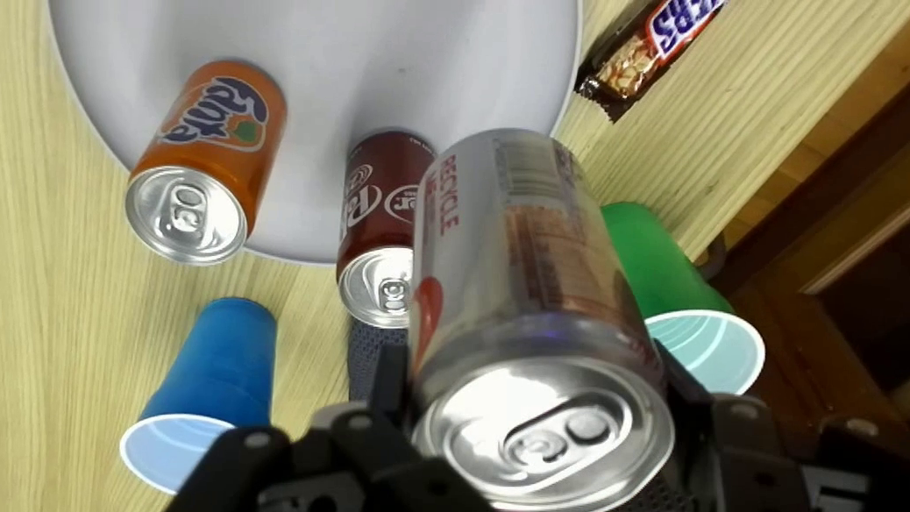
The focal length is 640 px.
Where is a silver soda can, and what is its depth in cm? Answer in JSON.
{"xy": [536, 369], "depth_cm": 12.8}
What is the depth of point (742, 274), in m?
1.223
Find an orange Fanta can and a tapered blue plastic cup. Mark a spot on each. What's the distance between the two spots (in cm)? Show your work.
Orange Fanta can: at (202, 172), depth ≈ 26.9 cm
Tapered blue plastic cup: at (213, 395), depth ≈ 38.0 cm
Gap across the image ≈ 11.3 cm
Depth gap = 38.0 - 26.9 = 11.1 cm
Total distance = √(gap across the image² + depth gap²) = √(11.3² + 11.1²) = 15.8 cm
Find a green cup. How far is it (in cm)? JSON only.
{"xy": [712, 340], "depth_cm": 36.1}
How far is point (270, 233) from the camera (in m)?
0.410
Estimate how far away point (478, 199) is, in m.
0.168
